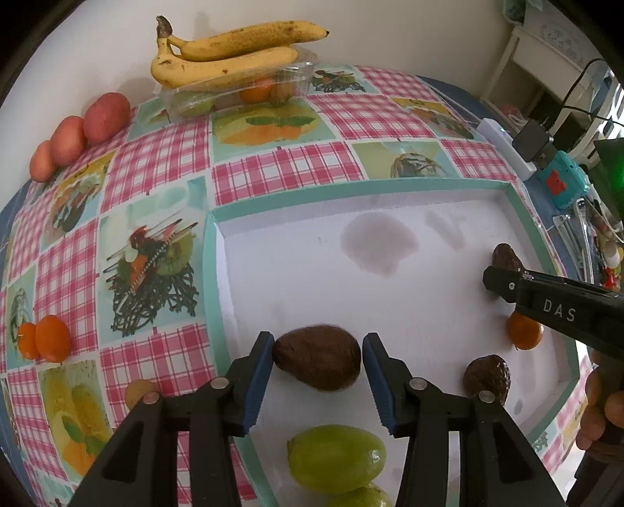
To get to the dark wrinkled fruit located at (321, 356), must the orange located at (518, 326) move right or left in the picture?
Left.
Compared to the tray located at (280, 268), is the orange located at (518, 326) more to the left or to the right in this photo?
Right.
Does the dark wrinkled fruit located at (321, 356) measure less than 6 cm in width? (yes/no)
Yes.
Tell me if the tray located at (280, 268) is up or down from the dark wrinkled fruit located at (321, 356) in this photo.
Up.
